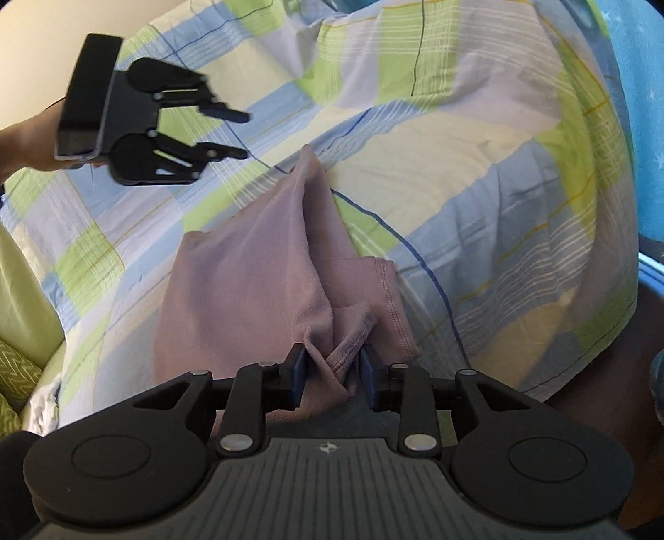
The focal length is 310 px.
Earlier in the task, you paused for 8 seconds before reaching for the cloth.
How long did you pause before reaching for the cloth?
8 seconds
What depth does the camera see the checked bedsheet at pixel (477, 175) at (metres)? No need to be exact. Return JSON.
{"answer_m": 0.22}
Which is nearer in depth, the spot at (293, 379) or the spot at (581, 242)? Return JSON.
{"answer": "spot at (293, 379)"}
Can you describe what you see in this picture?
A black gripper in the foreground is at a crumpled mauve cloth on a bed with a checked sheet, while another black gripper is visible at the upper left.
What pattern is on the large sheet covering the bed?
It has a checked pattern of blue, green, white and pale yellow patches with thin lines.
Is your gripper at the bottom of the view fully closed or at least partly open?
Partly open, around the cloth
